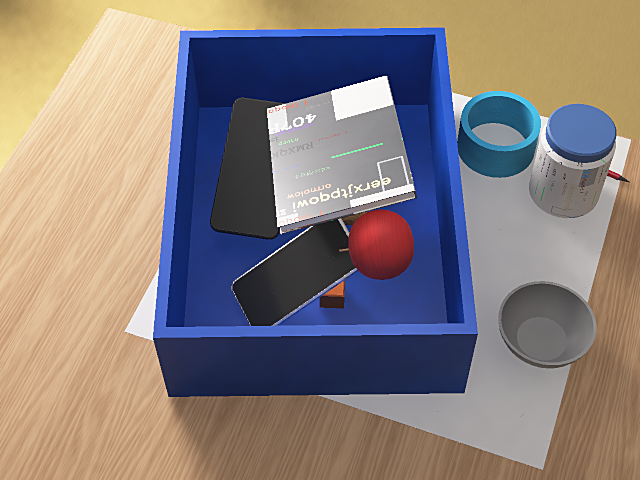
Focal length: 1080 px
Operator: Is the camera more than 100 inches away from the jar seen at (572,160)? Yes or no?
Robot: No
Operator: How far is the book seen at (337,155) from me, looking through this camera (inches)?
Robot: ~44 inches
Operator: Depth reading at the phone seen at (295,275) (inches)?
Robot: ~44 inches
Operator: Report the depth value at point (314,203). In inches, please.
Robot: ~42 inches
